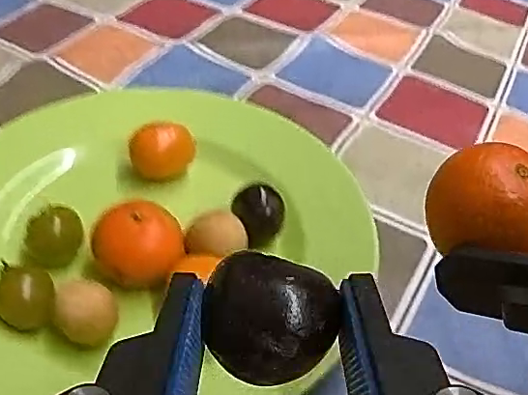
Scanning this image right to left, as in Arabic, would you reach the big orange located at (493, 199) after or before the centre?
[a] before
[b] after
a

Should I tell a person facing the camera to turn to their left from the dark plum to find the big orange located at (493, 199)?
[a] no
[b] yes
b

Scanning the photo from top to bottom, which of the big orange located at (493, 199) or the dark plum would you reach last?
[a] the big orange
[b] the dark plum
b

